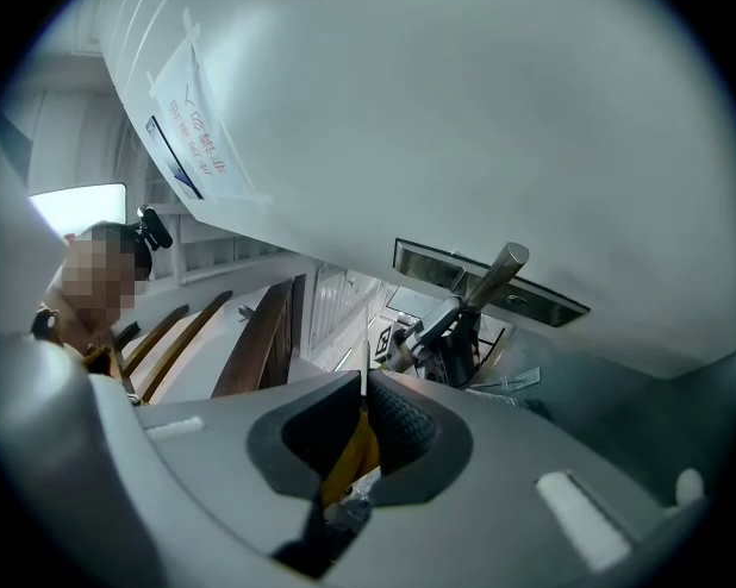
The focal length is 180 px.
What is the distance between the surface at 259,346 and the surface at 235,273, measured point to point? 0.637 meters.
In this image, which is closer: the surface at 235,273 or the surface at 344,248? The surface at 344,248.
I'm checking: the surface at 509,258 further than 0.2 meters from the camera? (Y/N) N.
